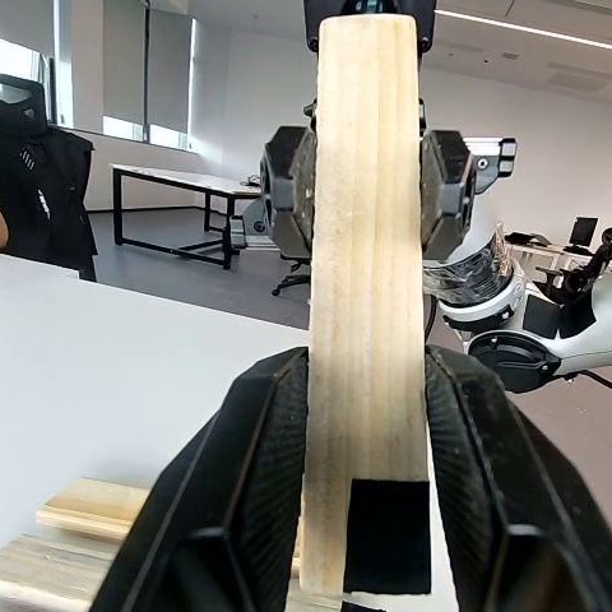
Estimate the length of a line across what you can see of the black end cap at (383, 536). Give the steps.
True size: about 1.8 cm
Edges: (347, 536), (429, 536)
Size in pixels = 429 - 347 = 82 px
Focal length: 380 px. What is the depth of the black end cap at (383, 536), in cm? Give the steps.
Depth = focal length * true size / size in pixels = 380 * 1.8 / 82 = 8.3 cm
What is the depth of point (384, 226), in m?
0.10
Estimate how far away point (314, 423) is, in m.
0.09
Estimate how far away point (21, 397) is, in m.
0.38
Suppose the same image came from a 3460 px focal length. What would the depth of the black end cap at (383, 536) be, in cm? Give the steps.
Depth = focal length * true size / size in pixels = 3460 * 1.8 / 82 = 76.0 cm
